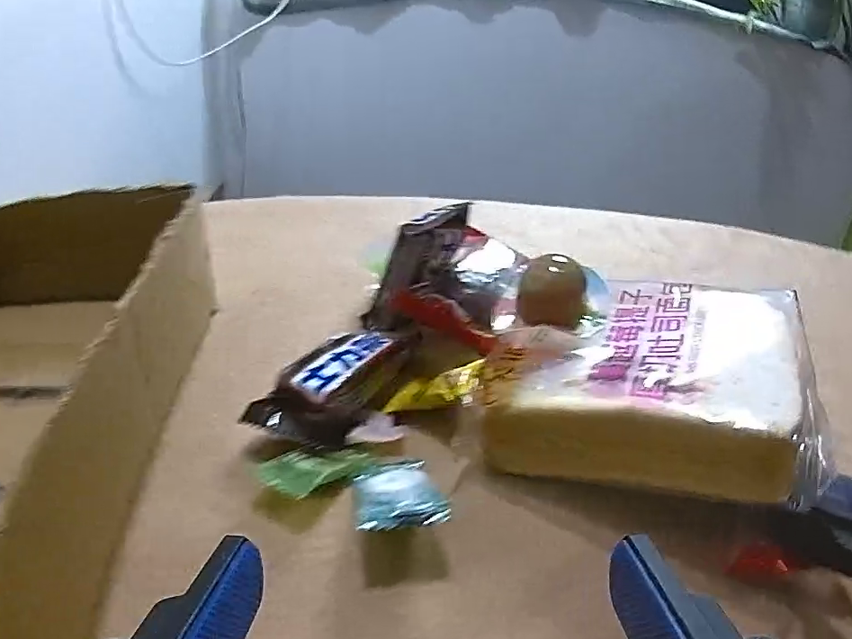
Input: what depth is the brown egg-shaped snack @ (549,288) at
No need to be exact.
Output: approximately 7 in
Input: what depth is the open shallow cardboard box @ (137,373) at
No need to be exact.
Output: approximately 7 in
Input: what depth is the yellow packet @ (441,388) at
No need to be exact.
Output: approximately 8 in
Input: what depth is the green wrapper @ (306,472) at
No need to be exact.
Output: approximately 7 in
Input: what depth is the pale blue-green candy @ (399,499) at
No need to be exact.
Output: approximately 6 in
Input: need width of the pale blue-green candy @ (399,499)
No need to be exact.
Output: approximately 1 in
